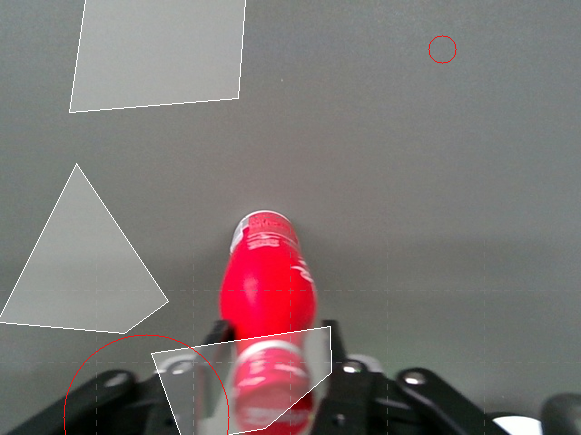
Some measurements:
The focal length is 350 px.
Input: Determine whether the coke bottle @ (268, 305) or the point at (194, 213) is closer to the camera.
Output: coke bottle @ (268, 305)
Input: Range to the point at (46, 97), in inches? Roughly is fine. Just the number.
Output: 10
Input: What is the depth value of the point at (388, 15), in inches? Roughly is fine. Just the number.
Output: 10
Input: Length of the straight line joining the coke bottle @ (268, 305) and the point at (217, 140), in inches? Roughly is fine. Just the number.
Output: 7
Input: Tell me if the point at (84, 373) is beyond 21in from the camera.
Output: nope
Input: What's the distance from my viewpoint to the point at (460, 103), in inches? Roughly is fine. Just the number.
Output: 11
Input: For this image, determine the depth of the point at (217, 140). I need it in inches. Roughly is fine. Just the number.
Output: 11
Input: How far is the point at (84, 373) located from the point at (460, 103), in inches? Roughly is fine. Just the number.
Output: 16
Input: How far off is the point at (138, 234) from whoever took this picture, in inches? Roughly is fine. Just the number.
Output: 11
